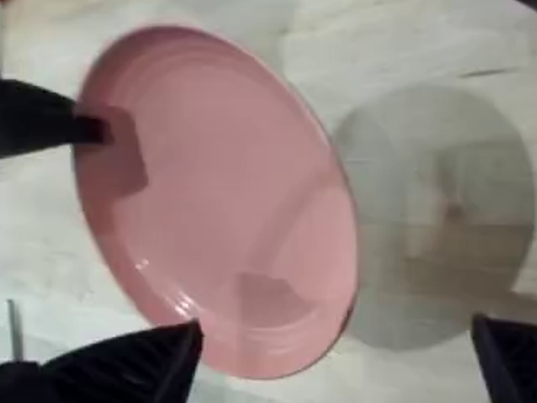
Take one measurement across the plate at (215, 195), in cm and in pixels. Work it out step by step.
Physical span ≈ 16.5 cm
Opposite edges: (134, 34), (301, 369)
Apparent span = sqrt((301 - 134)^2 + (369 - 34)^2) = 374 px
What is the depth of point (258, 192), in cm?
27.8
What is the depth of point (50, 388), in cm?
14.2
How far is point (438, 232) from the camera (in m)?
0.379
